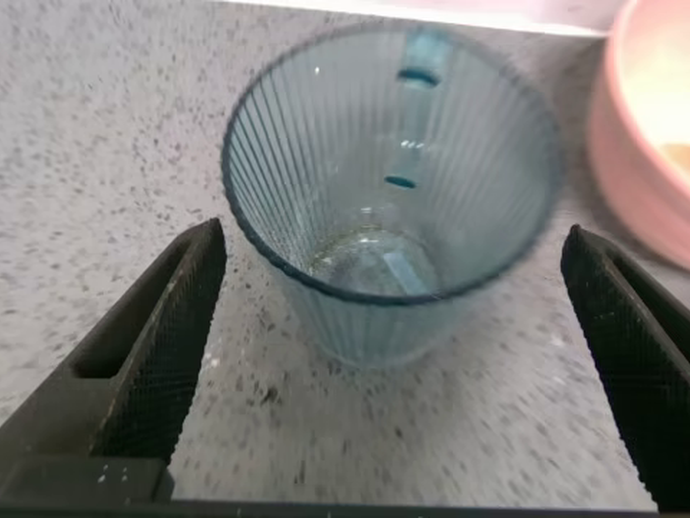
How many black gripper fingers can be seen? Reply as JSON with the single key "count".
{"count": 2}
What is the depth value of the pale-teal ribbed cup at (383, 216)? (Unit: mm)
199
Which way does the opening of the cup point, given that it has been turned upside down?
It's upright, with its opening facing up.
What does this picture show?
A translucent bluish ribbed cup stands on a speckled grey surface between two black gripper fingers, with part of a pink round container at the right edge.
